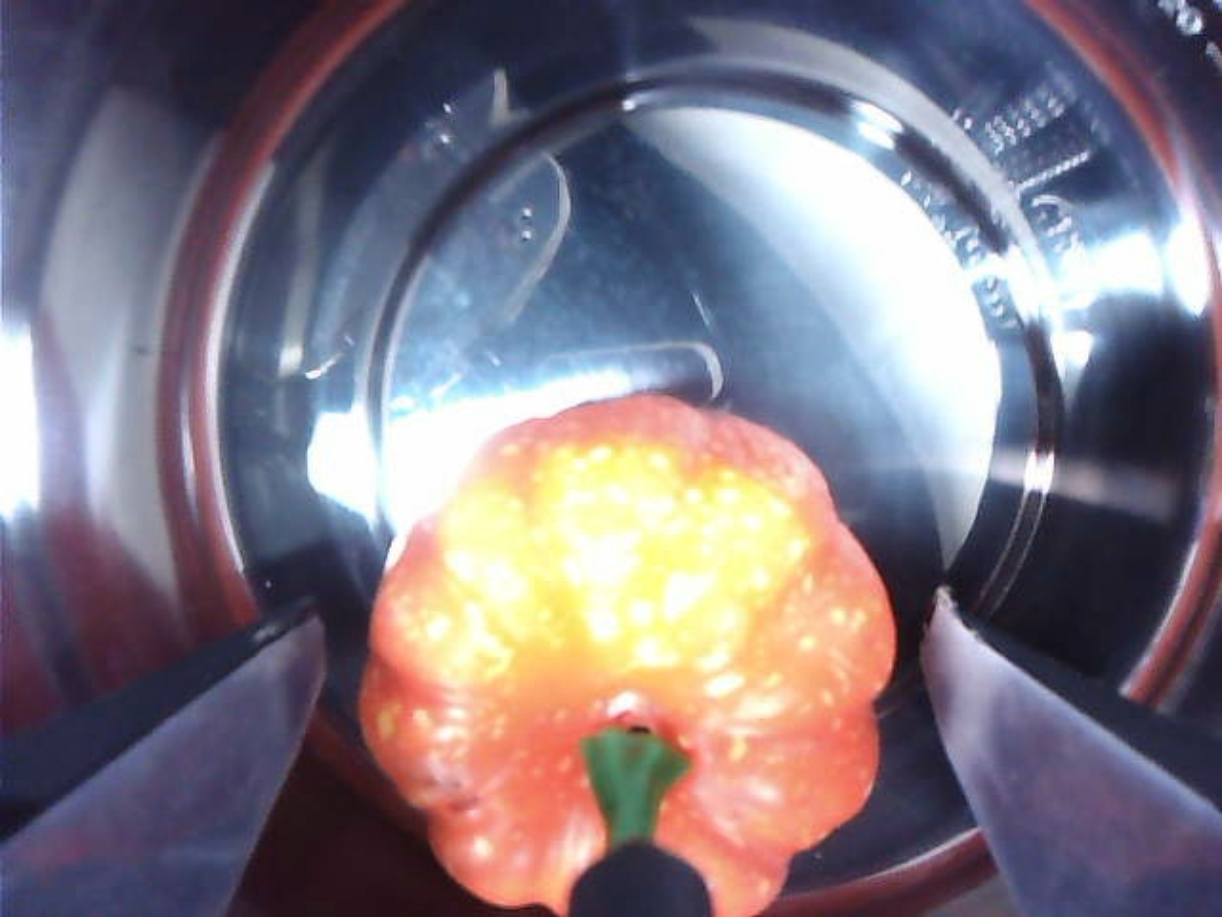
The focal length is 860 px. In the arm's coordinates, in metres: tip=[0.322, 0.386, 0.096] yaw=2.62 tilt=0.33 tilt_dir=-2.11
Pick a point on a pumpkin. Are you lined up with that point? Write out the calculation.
Pumpkin: at (631, 658)
Going straight down, the gripper lands at: (625, 622)
Offset right in the picture ≈ 0.000 m
Offset up in the picture ≈ 0.004 m
Picture right, in the arm's axes = (cos(yaw), sin(yaw)) = (cos(2.62), sin(2.62)) = (-0.867, 0.498)
Picture up, in the arm's axes = (-sin(yaw), cos(yaw)) = (-0.498, -0.867)
Move = offset right × picture right + offset up × picture up = 0.000 × (-0.867, 0.498) + 0.004 × (-0.498, -0.867) = (-0.002, -0.003) m
Goal = tip + move = (0.322, 0.386) + (-0.002, -0.003) = (0.320, 0.383) m
Distance to move = √((-0.002)² + (-0.003)²) = 0.004 m
Lined up (within 0.02 m)? 0.004 < 0.02, so yes
